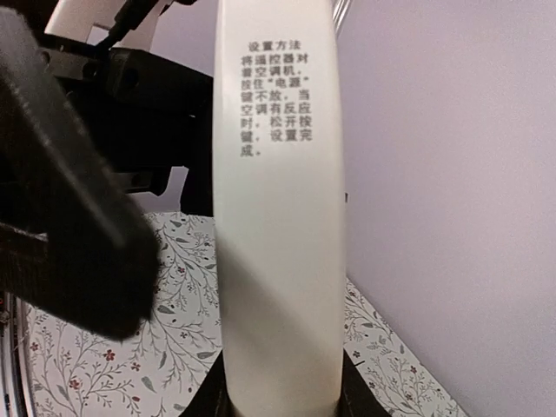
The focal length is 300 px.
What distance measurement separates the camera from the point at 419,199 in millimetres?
578

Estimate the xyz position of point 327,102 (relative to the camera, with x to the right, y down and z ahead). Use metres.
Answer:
(0.010, -0.021, 0.057)

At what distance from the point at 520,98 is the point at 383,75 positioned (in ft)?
1.047

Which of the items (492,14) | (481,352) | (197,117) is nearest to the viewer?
(197,117)

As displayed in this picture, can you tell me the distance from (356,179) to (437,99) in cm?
27.4

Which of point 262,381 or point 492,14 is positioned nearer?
point 262,381

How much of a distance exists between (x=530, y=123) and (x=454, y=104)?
16.0 cm

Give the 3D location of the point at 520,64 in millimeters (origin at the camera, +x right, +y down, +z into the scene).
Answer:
(441, -259, 372)

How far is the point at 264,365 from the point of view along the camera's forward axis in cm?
6.2

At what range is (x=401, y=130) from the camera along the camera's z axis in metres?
0.596

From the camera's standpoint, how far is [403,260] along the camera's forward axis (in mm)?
613

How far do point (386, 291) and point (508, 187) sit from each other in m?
0.363

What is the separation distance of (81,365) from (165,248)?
1.036ft

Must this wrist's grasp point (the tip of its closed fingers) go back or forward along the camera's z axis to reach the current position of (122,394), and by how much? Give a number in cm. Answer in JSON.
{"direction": "forward", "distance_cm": 23.2}

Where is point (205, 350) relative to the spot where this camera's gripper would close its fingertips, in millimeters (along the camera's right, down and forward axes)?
(-124, 187, 350)

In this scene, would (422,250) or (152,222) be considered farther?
(152,222)

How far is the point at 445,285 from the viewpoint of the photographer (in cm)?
53.2

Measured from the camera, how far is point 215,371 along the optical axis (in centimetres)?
7.5

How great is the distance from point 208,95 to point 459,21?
0.616 m

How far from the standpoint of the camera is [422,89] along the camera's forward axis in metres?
0.545

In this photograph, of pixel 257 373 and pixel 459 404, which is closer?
pixel 257 373

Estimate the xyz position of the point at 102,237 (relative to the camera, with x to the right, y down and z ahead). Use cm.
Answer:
(-2.0, 0.3, 2.9)

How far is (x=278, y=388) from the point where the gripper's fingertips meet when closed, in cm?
3.2

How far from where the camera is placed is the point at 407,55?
1.835 feet

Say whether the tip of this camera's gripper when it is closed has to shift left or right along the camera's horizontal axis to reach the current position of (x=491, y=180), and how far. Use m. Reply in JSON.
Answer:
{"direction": "right", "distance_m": 0.392}

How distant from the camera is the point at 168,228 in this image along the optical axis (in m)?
0.661

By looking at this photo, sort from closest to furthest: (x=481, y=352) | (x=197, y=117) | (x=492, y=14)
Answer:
1. (x=197, y=117)
2. (x=492, y=14)
3. (x=481, y=352)
